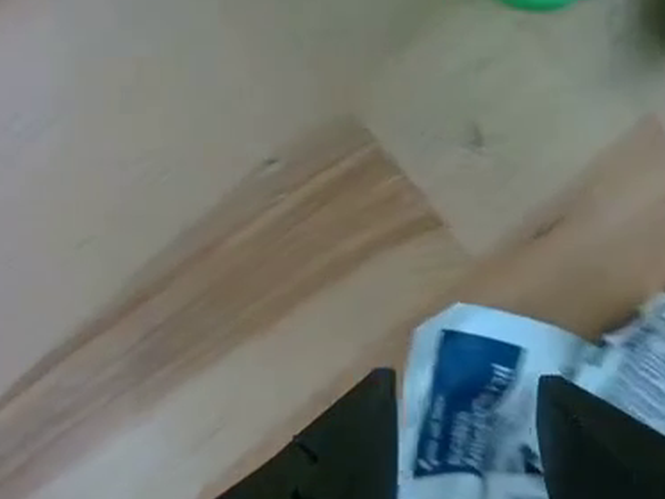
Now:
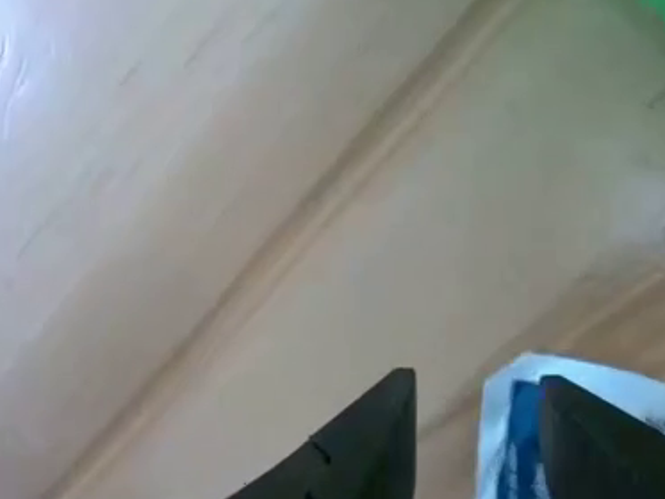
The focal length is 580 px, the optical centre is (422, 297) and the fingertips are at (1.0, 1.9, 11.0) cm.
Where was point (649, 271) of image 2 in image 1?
[337, 157]
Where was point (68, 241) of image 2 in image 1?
out of view
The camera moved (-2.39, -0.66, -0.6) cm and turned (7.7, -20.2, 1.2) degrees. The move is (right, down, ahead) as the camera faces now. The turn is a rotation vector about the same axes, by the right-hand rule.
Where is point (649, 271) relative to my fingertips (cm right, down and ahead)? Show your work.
Match in image 1: (337, 157)
Lens distortion: small
Corrected for the turn = (337, 157) rotated by (-7.7, 20.2, -1.2) degrees = (542, 237)
Parallax in x = 542 - 649 = -107 px
Pixels from centre = 542 - 422 = 120 px
Depth = (focal length · move right - pixels from centre · move ahead) / parallax = (580 · (-2.39) - 120 · (-0.6)) / (-107) = (-1386.2 - (-72)) / (-107) = -1314.2 / (-107) = 12.3 cm
Right of the camera = (x - centre x) · depth / focal length = (649 - 422) · 12.3 / 580 = 4.8 cm
Down from the camera = (y - centre y) · depth / focal length = (271 - 297) · 12.3 / 580 = -0.6 cm
From the fingertips = (right, down, depth) - fingertips = (4.8, -0.6, 12.3) - (1.0, 1.9, 11.0) = (3.8, -2.5, 1.3) cm
Between the fingers? no
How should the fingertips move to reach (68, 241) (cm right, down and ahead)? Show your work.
Match in image 1: out of view, so can't triangulate
Estimated depth ≈ 14.9 cm
Right of the camera = (x - centre x) · depth / focal length = (68 - 422) · 14.9 / 580 = -9.1 cm
Down from the camera = (y - centre y) · depth / focal length = (241 - 297) · 14.9 / 580 = -1.4 cm
From the fingertips = (right, down, depth) - fingertips = (-9.1, -1.4, 14.9) - (1.0, 1.9, 11.0) = (-10.1, -3.3, 3.9) cm
Between the fingers? no
